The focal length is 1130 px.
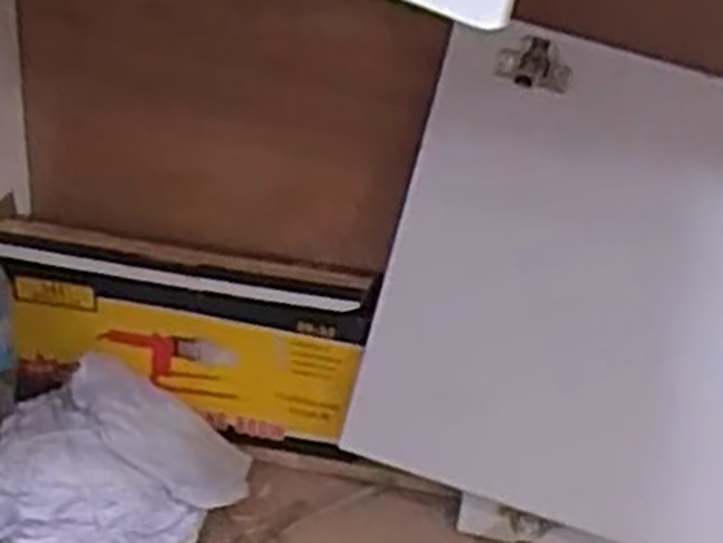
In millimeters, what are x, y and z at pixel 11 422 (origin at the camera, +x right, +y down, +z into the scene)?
(-313, 136, 1028)

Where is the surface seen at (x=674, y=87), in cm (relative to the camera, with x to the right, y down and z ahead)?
(26.5, -15.6, 94.5)

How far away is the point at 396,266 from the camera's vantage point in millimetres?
1025

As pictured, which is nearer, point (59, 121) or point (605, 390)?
point (605, 390)

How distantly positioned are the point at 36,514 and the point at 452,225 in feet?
1.416

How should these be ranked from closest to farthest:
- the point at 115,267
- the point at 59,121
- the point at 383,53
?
1. the point at 383,53
2. the point at 115,267
3. the point at 59,121

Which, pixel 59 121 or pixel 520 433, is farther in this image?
pixel 59 121

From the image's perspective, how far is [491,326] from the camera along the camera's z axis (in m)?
1.033

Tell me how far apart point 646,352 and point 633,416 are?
0.062 metres

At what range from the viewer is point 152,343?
1111mm

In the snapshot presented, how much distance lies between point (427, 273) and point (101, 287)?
311mm

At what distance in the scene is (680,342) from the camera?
1009 millimetres

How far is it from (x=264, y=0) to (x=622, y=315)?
41.9 centimetres

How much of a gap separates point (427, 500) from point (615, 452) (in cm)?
18.6

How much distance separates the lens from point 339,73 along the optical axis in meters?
0.989

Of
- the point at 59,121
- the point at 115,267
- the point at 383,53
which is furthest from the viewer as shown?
the point at 59,121

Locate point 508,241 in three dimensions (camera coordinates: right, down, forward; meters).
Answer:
(0.130, -0.027, 0.997)

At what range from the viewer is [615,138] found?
3.138 ft

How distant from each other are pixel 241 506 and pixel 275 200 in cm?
29.9

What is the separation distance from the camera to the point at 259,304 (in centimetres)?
104.1

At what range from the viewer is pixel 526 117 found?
37.28 inches

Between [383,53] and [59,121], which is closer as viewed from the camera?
[383,53]

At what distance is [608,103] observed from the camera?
944 mm
